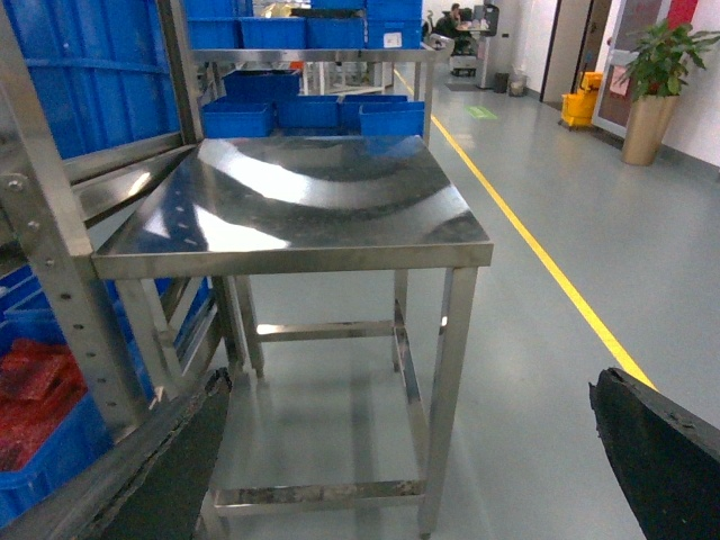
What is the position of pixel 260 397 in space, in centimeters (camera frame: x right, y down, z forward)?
(-34.4, 37.6, 143.7)

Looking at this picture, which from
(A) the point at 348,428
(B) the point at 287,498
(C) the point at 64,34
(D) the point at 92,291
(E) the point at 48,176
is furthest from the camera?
(A) the point at 348,428

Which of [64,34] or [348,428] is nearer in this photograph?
[64,34]

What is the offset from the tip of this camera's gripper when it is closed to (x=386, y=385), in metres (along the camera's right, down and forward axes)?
(0.049, 0.325, 1.387)

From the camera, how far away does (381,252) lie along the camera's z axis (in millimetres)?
622

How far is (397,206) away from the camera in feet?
2.462

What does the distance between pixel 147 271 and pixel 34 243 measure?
4.99 inches

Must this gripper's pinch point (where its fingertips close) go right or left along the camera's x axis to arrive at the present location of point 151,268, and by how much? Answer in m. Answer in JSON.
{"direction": "left", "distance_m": 0.298}

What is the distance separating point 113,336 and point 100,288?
76 mm

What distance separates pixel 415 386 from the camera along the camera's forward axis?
1.202 m

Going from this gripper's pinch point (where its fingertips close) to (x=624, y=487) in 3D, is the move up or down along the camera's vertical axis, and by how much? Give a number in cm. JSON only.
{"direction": "down", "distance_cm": 1.9}

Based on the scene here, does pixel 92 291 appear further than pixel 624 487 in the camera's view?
Yes

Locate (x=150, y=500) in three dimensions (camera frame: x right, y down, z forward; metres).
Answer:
(-0.034, 0.034, 0.070)

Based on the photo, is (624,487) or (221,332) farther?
(221,332)

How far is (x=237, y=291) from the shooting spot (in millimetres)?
1303

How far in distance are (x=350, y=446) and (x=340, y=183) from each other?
2.565 feet

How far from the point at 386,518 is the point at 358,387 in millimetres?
449

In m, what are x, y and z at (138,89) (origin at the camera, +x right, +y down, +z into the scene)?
(-0.489, -0.405, 0.957)

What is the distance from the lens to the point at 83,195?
600 millimetres

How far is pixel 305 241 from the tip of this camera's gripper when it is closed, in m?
0.549

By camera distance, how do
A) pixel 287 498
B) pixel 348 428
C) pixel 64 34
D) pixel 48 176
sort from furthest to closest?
pixel 348 428 > pixel 287 498 > pixel 64 34 > pixel 48 176

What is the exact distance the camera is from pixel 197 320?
1347 millimetres

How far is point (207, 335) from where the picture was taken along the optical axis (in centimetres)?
129.4

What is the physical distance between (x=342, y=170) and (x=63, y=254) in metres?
0.526

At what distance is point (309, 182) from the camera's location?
2.791 feet

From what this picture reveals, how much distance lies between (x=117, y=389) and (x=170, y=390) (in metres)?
0.086

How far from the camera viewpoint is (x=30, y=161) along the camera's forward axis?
48.1 centimetres
